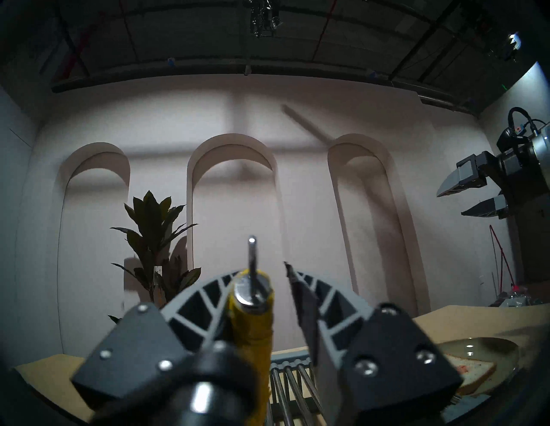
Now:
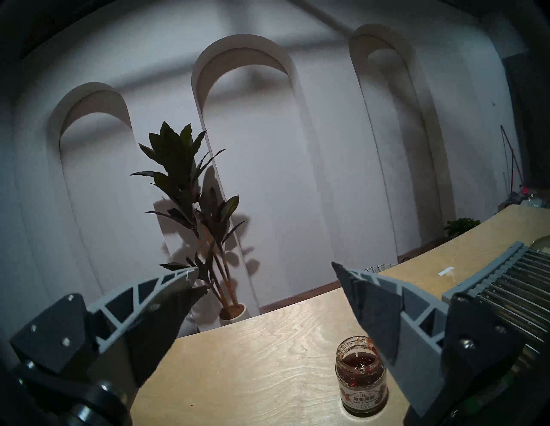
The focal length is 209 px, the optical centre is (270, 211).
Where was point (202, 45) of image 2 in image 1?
[204, 136]
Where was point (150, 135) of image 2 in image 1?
[134, 199]
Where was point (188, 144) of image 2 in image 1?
[165, 213]
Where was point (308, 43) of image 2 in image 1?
[292, 148]
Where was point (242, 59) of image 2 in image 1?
[237, 153]
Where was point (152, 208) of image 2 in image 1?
[122, 263]
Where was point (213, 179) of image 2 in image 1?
[182, 249]
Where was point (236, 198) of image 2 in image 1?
[198, 270]
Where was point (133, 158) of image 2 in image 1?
[121, 214]
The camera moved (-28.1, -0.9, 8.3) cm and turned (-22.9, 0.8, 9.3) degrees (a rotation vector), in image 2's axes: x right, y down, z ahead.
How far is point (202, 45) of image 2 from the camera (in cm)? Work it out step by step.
In image 1: (204, 136)
Lens distortion: too large to triangulate
Depth by eye ≈ 138.7 cm
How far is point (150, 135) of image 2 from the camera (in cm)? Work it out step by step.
In image 1: (134, 199)
Lens distortion: too large to triangulate
Depth by eye ≈ 107.1 cm
